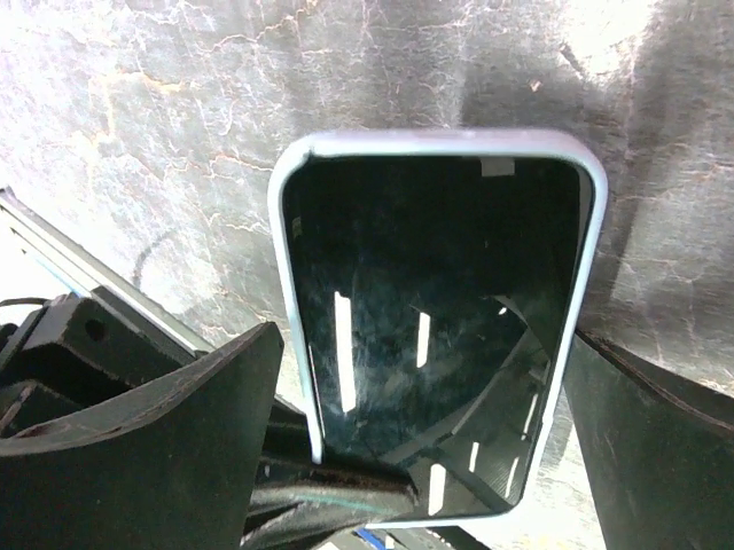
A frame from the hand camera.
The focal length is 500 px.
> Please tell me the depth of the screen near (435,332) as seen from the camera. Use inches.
Roughly 5.1 inches from the viewpoint.
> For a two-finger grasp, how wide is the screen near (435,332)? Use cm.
It's about 6.7 centimeters across.
